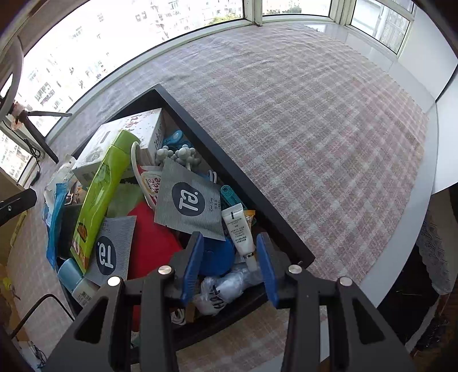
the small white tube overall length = 6.9 centimeters.
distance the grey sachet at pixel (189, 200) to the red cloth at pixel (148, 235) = 5.2 centimeters.
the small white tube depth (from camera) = 16.9 centimeters.
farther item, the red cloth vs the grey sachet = The grey sachet.
